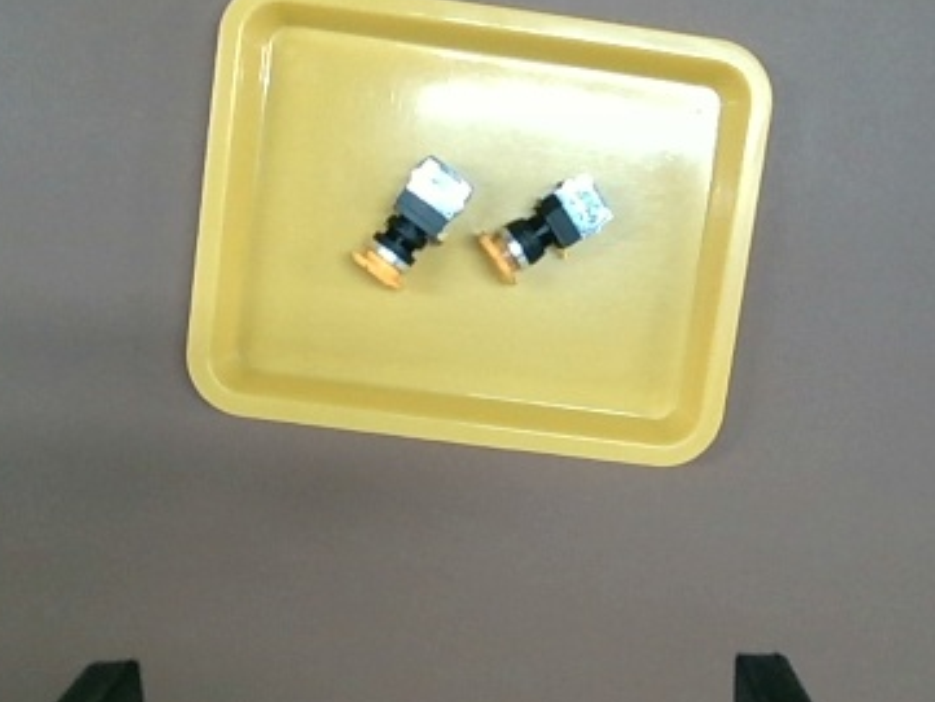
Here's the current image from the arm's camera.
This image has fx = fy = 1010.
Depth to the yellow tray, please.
~62.3 cm

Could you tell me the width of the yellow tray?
~33.1 cm

